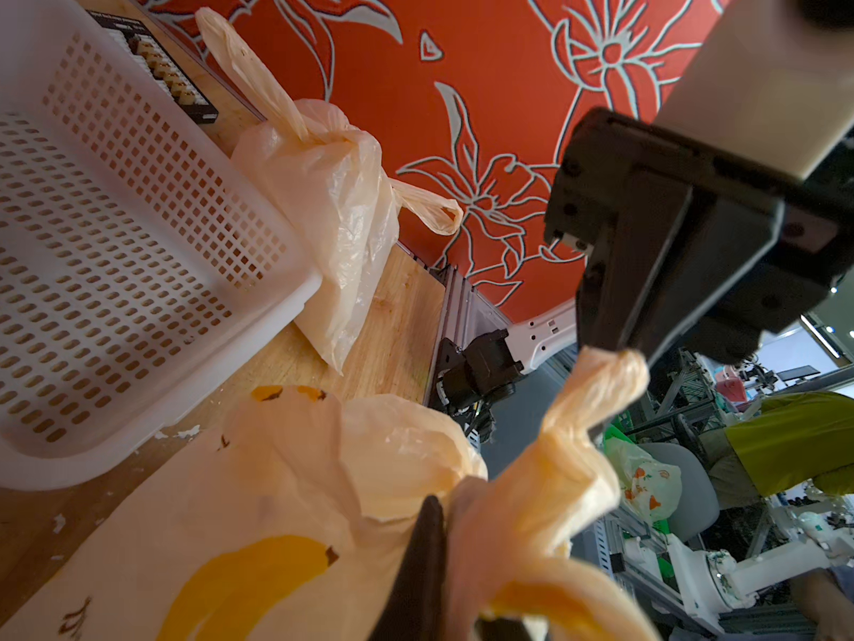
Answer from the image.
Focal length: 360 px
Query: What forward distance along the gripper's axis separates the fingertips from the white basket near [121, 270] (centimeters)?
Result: Approx. 25.4 centimeters.
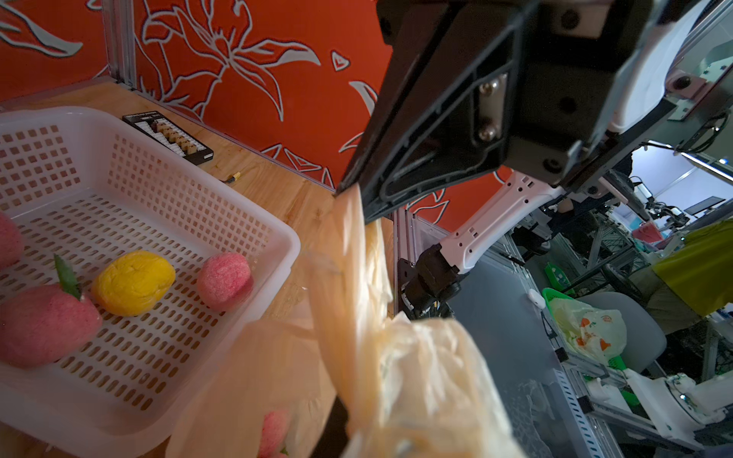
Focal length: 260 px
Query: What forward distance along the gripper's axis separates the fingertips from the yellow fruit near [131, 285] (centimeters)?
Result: Approx. 15.4 centimeters.
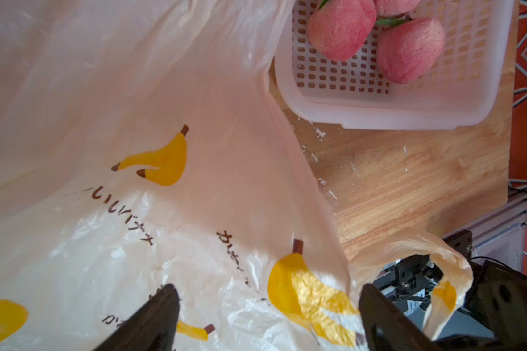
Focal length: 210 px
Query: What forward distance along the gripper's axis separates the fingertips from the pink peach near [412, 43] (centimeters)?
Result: Approx. 21.1 centimeters.
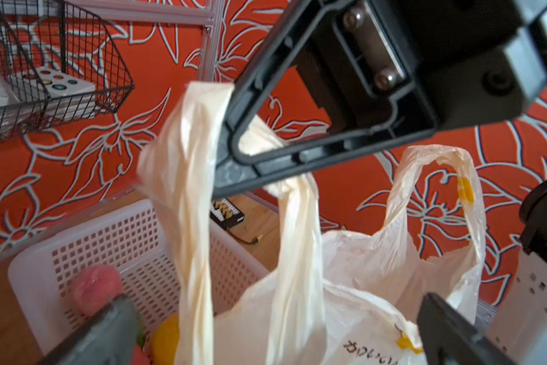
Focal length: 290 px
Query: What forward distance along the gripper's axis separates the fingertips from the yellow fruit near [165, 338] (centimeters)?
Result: Approx. 16.9 centimeters.
